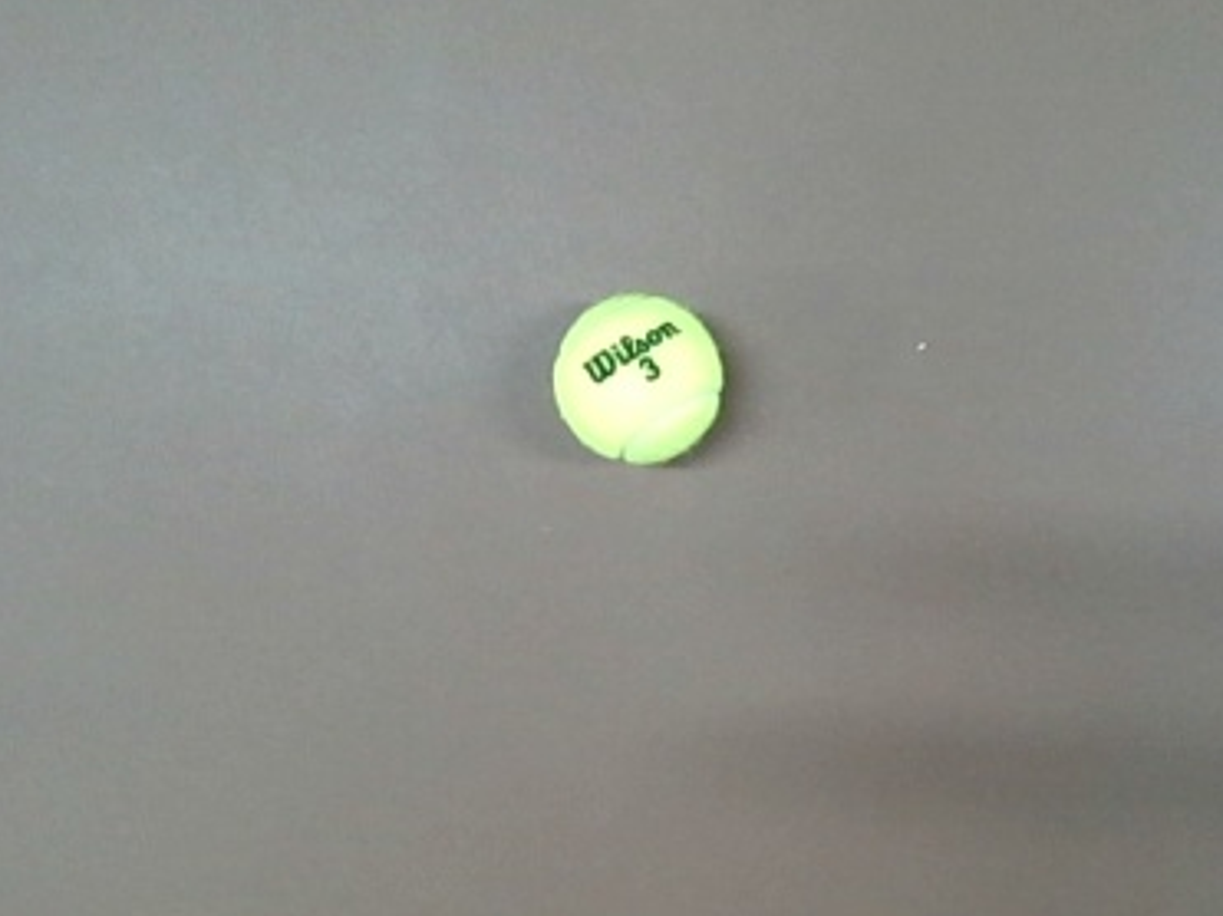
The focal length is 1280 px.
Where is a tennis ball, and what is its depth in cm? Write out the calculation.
Position in the image: (634, 380)
Opposite edges: (637, 294), (637, 462)
Size in pixels = 462 − 294 = 168 px
True size ≈ 6.6 cm
Distance = focal length × true size / size in pixels = 1280 × 6.6 / 168 = 50.3 cm
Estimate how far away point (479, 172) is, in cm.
54.5
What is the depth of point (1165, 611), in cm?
57.6
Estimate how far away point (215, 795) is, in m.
0.589
